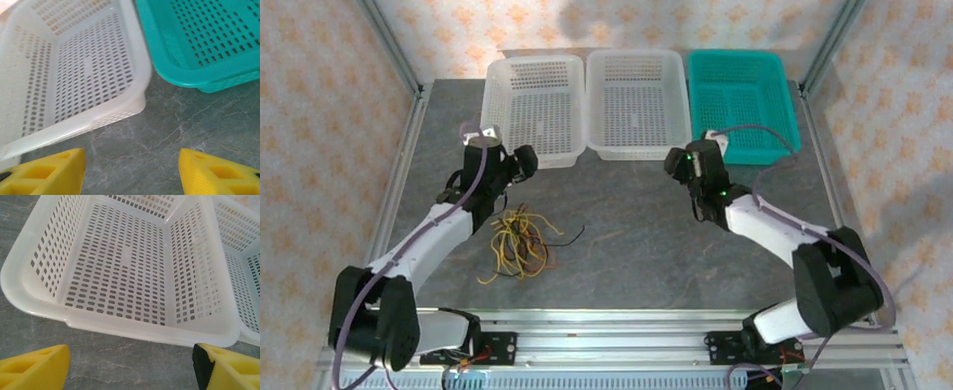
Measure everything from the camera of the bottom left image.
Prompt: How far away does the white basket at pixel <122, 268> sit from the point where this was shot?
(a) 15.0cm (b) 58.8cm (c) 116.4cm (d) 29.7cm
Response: (d) 29.7cm

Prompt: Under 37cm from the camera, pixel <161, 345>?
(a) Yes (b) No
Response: (a) Yes

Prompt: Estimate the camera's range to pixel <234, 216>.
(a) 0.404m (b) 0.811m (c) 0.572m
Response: (a) 0.404m

